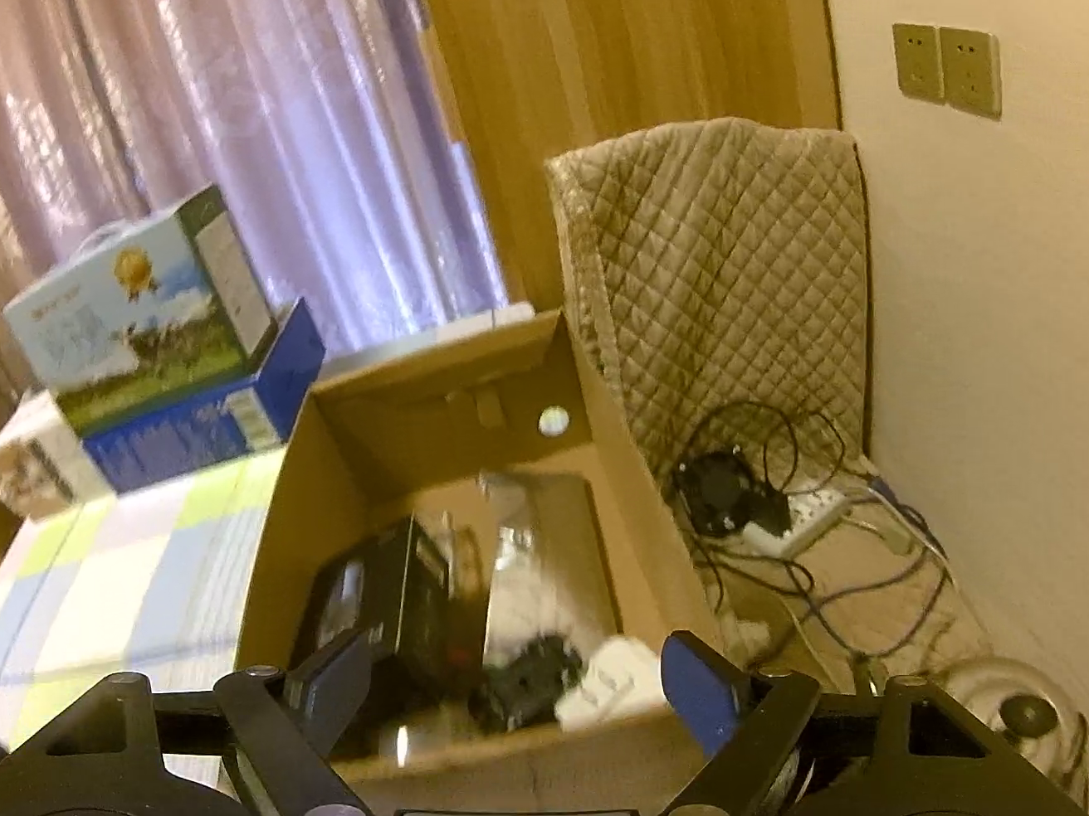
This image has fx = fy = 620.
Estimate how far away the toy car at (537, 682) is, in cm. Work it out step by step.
Actual span ≈ 6.9 cm
Edges: (474, 719), (581, 657)
Span in pixels = √((581 - 474)² + (719 - 657)²) = 124 px
Depth = focal length × actual span / span in pixels = 620 × 6.9 / 124 = 34.5 cm
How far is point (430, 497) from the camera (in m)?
0.539
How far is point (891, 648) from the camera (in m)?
0.637
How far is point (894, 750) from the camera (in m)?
0.063
